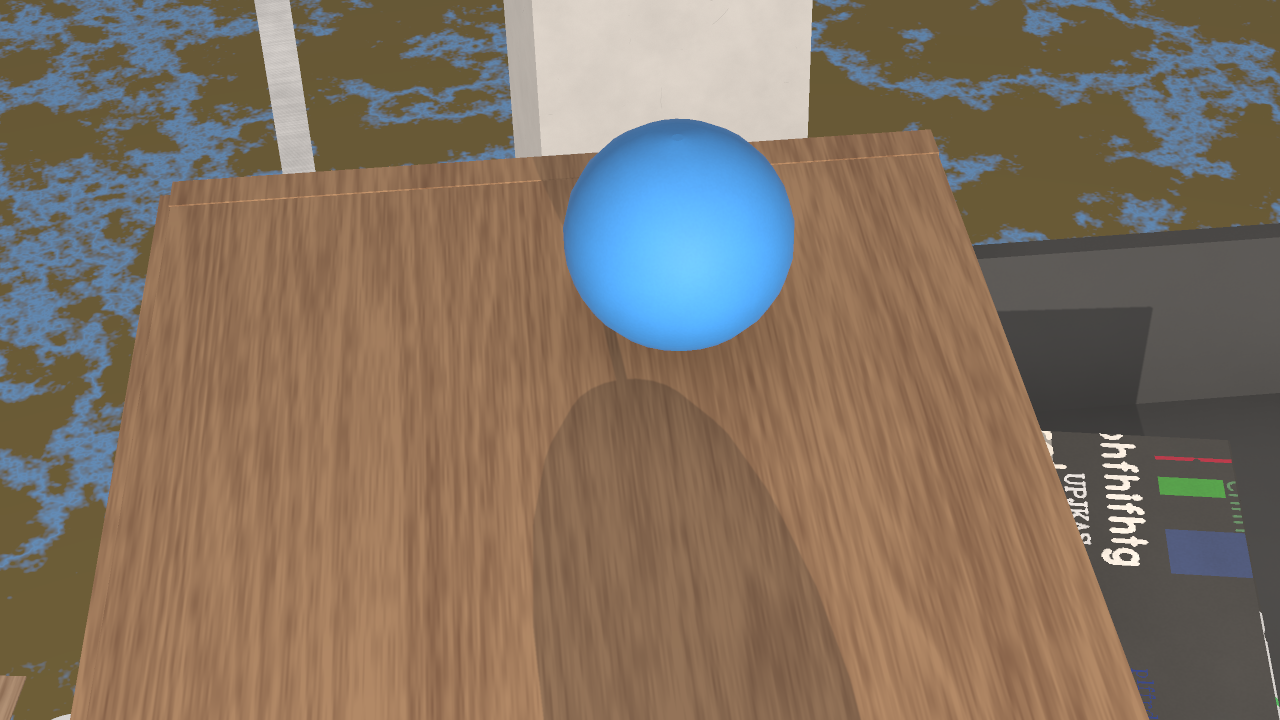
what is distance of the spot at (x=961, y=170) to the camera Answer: 2577 mm
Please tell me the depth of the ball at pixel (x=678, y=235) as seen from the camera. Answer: 540 mm
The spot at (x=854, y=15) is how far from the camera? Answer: 2894 mm
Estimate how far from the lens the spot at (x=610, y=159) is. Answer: 556 mm
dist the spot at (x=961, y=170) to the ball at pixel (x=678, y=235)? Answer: 2087 mm
